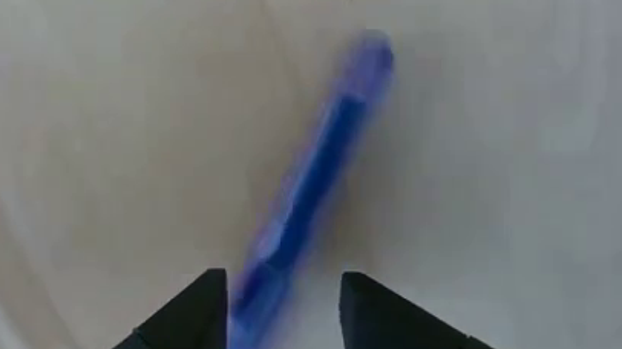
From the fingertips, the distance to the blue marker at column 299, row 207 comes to 0.02 m.
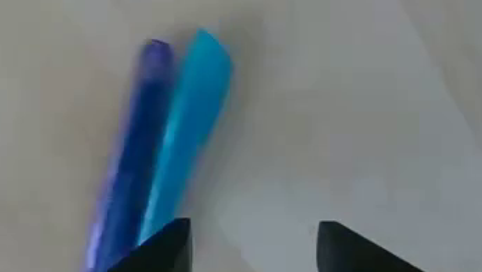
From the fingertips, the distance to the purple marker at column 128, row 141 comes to 0.06 m.
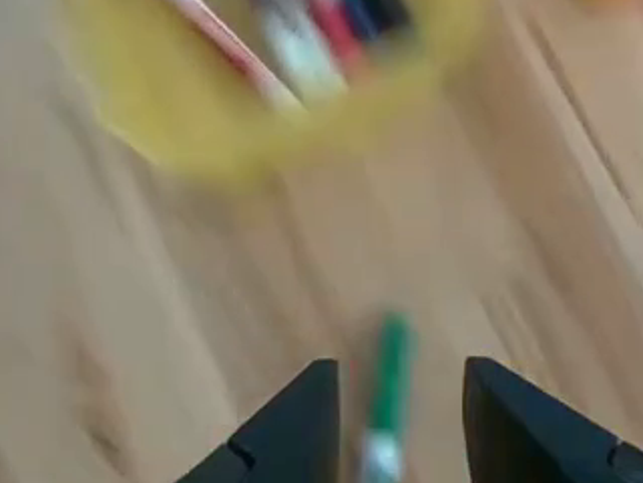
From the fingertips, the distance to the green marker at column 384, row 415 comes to 0.14 m.
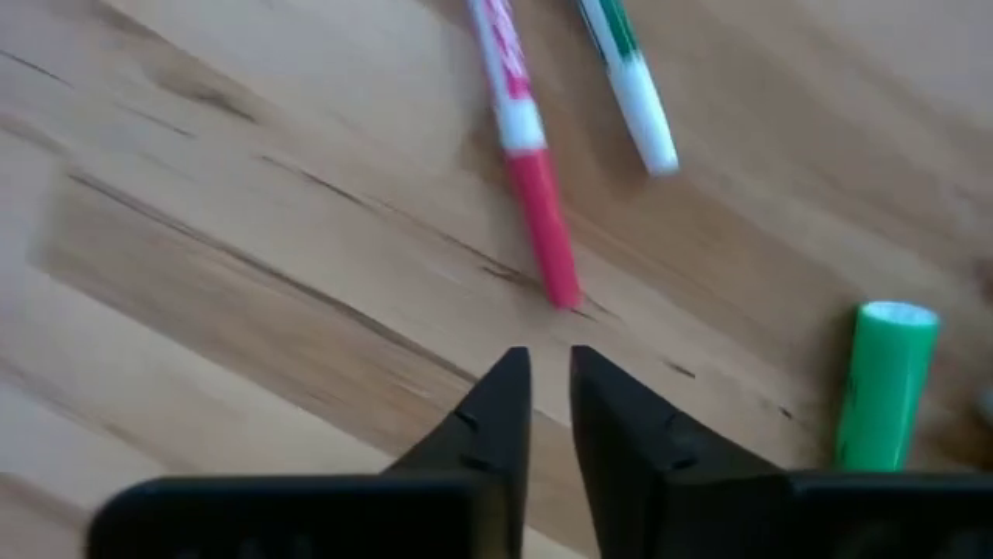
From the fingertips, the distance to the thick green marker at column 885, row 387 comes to 0.11 m.
